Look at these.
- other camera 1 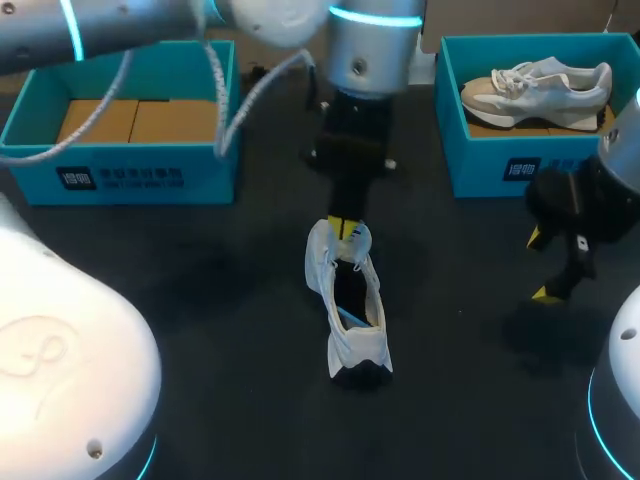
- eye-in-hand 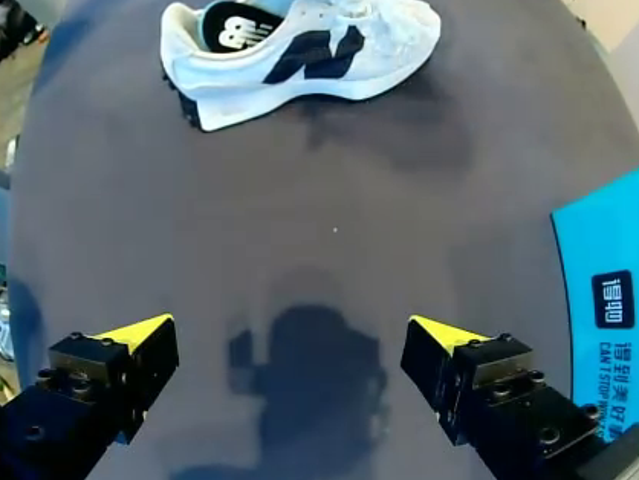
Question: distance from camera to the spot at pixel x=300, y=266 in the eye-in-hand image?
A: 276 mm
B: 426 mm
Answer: A

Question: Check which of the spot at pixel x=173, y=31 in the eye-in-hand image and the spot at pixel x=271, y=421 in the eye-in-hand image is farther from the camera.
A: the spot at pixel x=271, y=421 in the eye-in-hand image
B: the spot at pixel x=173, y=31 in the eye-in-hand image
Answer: A

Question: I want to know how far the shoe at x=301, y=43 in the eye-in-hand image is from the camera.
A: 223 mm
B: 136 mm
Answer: A

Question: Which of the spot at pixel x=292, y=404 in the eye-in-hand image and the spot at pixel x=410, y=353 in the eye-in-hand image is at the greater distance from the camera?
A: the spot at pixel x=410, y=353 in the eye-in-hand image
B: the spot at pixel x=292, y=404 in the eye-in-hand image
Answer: B

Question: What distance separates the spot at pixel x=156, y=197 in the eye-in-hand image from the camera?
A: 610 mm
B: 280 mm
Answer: B

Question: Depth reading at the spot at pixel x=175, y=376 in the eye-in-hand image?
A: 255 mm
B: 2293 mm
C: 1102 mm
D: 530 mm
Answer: A

